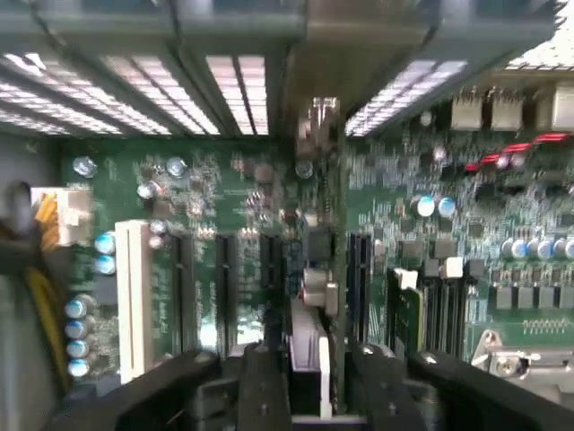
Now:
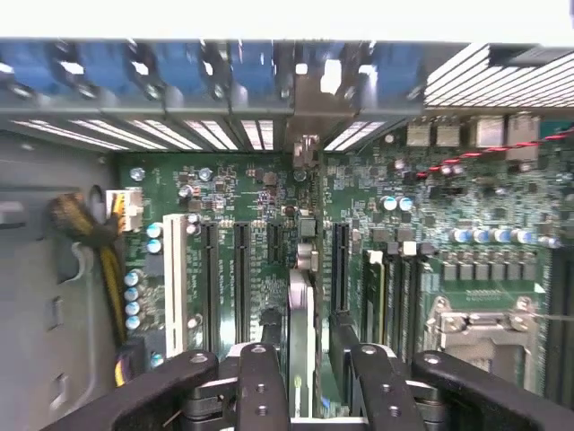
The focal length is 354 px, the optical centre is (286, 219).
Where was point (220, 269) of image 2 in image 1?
[197, 295]
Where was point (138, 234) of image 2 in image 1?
[86, 248]
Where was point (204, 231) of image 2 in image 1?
[174, 244]
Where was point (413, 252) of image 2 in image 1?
[459, 273]
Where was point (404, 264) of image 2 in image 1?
[444, 288]
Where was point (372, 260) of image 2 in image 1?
[404, 285]
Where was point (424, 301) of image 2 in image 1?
[468, 335]
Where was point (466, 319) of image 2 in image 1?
[524, 359]
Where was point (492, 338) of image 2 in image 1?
[558, 385]
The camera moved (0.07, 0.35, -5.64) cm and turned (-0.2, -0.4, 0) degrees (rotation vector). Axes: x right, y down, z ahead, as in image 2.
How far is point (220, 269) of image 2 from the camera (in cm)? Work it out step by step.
Match in image 1: (197, 295)
Lens distortion: small
Corrected for the turn = (197, 295) rotated by (0.2, 0.4, 0) degrees = (200, 294)
Parallax in y = 294 - 269 = 25 px
Pixels from centre = 294 - 219 = 75 px
Depth = (focal length * move down - pixels from centre * move ahead) / parallax = (354 * 0.35 - 75 * (-5.64)) / 25 = (123.9 - (-423)) / 25 = 546.9 / 25 = 21.9 cm
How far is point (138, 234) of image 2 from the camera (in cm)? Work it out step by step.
Match in image 1: (86, 248)
Lens distortion: small
Corrected for the turn = (86, 248) rotated by (0.2, 0.4, 0) degrees = (89, 247)
Parallax in x = 89 - 138 = -49 px
Pixels from centre = 89 - 286 = -197 px
Depth = (focal length * move right - pixels from centre * move ahead) / parallax = (354 * 0.07 - (-197) * (-5.64)) / (-49) = (24.78 - 1111.08) / (-49) = -1086.3 / (-49) = 22.2 cm
